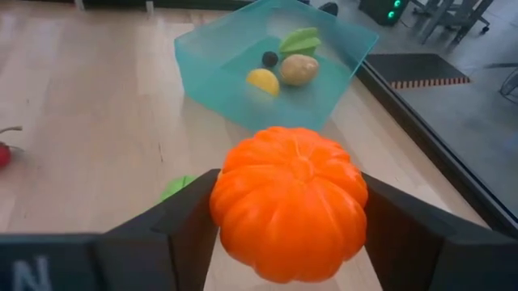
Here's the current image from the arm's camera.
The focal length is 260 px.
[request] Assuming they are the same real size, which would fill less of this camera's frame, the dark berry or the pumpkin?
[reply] the dark berry
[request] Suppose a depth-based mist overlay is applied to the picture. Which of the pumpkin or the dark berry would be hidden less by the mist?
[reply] the pumpkin
